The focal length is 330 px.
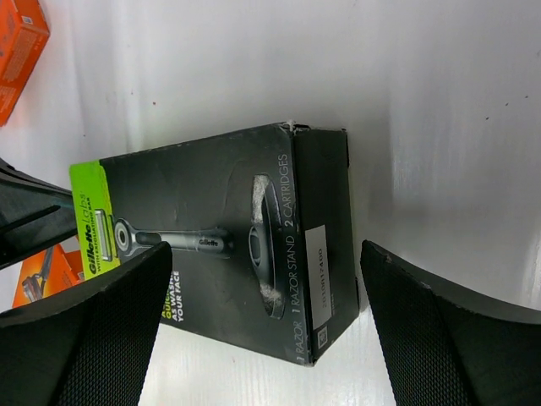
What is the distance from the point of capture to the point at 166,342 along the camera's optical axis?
276 mm

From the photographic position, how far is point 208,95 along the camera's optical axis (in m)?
0.214

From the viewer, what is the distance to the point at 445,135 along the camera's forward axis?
140 millimetres

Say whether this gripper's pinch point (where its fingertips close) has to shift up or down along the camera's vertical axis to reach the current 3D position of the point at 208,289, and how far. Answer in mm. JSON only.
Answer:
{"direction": "down", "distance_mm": 19}

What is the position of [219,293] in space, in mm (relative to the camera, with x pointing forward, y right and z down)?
(150, -23, 41)

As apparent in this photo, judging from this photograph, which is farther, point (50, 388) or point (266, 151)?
point (266, 151)

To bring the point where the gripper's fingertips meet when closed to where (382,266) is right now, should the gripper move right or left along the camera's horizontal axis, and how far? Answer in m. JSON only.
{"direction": "right", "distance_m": 0.044}

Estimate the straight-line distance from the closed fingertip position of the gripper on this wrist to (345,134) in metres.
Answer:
0.068

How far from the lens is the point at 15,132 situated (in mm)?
402

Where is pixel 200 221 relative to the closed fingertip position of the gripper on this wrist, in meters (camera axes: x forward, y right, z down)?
(0.002, -0.029, -0.013)

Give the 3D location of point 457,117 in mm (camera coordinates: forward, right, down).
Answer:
(136, 78, -36)

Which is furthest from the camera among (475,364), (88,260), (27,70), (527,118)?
(27,70)

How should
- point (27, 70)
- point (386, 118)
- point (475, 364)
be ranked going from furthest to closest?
point (27, 70)
point (386, 118)
point (475, 364)

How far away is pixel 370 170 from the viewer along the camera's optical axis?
16.0 centimetres

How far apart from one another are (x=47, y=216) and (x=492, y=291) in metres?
0.272

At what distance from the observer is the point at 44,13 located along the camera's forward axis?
1.061ft

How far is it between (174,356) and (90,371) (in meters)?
0.211

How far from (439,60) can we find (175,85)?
0.167m

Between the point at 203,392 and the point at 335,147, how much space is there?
0.721 feet

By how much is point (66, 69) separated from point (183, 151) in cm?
24.8

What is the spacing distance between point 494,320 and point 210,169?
112 millimetres

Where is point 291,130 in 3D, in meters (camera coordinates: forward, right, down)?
(0.119, 0.008, -0.026)

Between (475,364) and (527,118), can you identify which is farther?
(527,118)

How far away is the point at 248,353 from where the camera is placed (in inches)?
8.74

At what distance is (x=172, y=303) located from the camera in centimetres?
17.3

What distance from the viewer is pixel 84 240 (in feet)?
0.731

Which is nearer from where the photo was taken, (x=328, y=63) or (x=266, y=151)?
(x=266, y=151)
